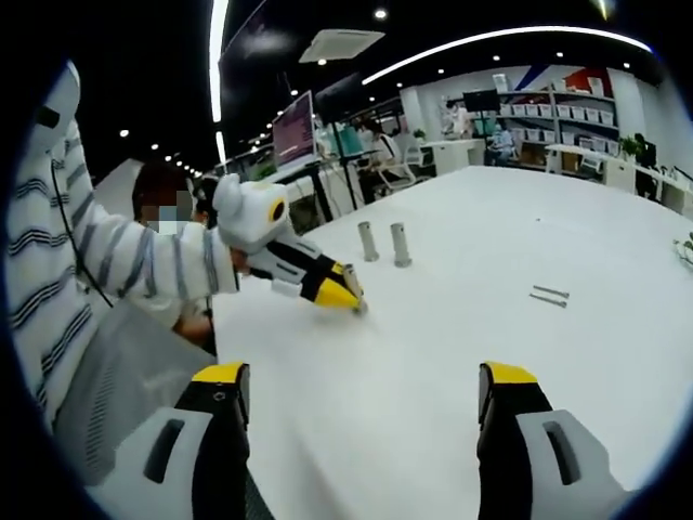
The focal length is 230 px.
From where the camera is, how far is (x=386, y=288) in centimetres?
30.8

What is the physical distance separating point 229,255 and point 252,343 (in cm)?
12.2

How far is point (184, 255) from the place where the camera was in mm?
216

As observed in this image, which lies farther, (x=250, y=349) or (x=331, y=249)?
(x=331, y=249)

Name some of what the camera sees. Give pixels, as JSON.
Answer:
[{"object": "striped sleeve", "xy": [131, 265]}]

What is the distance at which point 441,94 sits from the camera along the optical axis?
13.522 ft

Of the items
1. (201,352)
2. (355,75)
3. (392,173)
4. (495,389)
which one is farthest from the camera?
(392,173)

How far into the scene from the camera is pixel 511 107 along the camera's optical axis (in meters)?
3.087

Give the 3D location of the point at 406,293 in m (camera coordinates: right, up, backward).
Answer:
(0.064, -0.037, -0.290)

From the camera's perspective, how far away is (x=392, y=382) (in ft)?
0.600

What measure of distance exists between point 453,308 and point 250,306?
31.3 centimetres

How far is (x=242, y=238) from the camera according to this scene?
212 millimetres

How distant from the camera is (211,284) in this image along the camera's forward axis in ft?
0.806

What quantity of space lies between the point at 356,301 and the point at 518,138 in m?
5.307

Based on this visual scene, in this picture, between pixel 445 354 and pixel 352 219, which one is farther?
pixel 352 219

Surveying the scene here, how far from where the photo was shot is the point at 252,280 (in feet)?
1.450

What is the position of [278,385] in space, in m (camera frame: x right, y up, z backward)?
(-0.082, -0.126, -0.205)

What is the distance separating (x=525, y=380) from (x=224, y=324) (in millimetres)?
397
